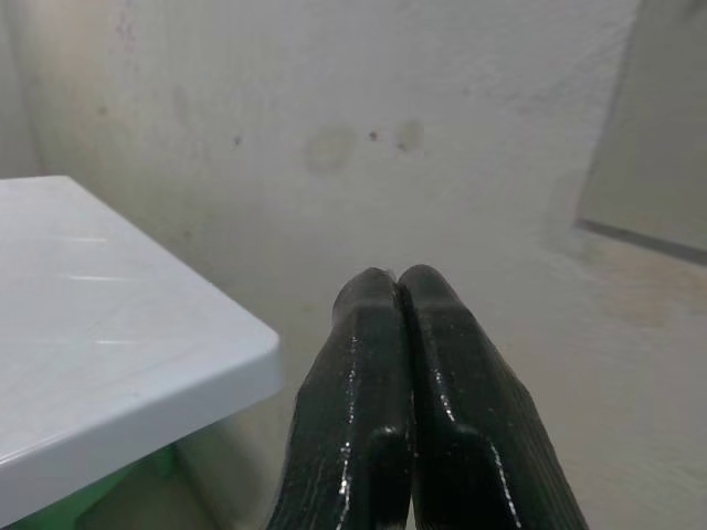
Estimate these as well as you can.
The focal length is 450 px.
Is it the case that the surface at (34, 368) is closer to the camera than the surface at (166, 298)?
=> Yep.
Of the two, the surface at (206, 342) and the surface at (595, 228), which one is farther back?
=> The surface at (206, 342).
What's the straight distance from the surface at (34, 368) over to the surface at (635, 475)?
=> 40.1 cm.
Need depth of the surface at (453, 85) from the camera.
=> 30.9 cm.
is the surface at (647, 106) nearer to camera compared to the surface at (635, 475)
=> Yep.
